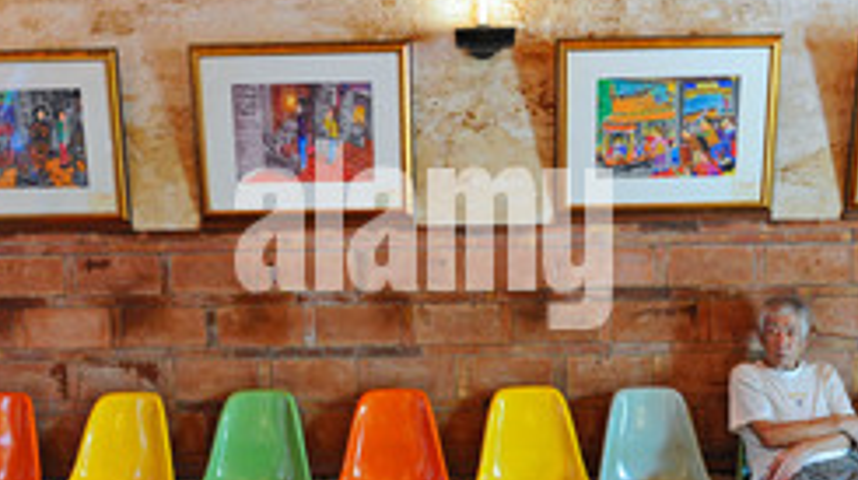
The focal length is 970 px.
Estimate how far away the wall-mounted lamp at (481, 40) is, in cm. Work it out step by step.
Edges: (454, 42), (515, 42)
Real size ~ 25.8 cm
Size in pixels = 515 - 454 = 61 px
Distance = focal length * real size / size in pixels = 970 * 25.8 / 61 = 410.3 cm
